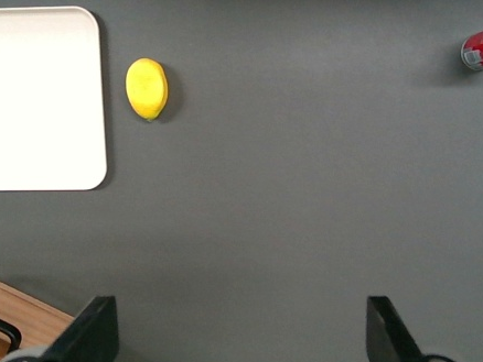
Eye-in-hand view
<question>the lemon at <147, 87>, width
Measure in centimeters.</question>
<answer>The true width of the lemon at <147, 87> is 5.6 cm.</answer>
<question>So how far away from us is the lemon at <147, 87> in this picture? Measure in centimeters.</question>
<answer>The distance between the lens and the lemon at <147, 87> is 59.1 cm.</answer>
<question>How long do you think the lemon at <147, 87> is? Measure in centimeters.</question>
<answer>The estimated length of the lemon at <147, 87> is 8.5 cm.</answer>
